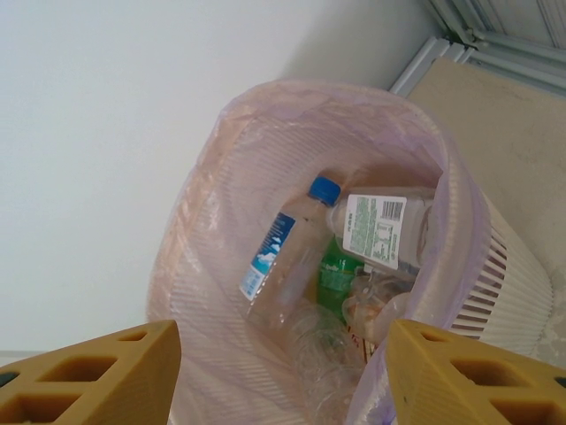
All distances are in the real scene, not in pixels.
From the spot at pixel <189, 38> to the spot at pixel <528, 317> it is 48.8 cm.
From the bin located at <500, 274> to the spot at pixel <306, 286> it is 19.5 cm.
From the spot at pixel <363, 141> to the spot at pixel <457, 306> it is 16.9 cm.
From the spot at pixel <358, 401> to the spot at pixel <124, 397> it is 11.1 cm.
